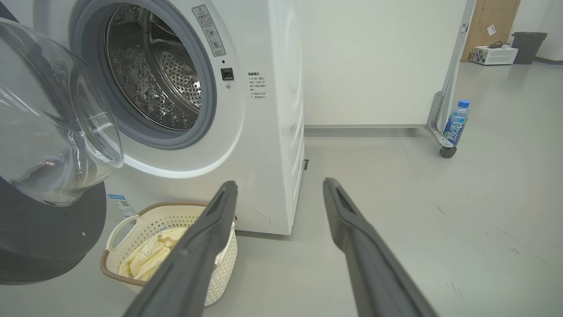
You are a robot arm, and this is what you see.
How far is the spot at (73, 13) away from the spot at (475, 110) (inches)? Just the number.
67.9
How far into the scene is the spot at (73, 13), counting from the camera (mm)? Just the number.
380
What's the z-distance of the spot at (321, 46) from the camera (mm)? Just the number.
878
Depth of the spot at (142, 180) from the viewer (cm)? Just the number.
58.8
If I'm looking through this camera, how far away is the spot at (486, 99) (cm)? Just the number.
134.8
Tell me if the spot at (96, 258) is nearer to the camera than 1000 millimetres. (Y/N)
Y
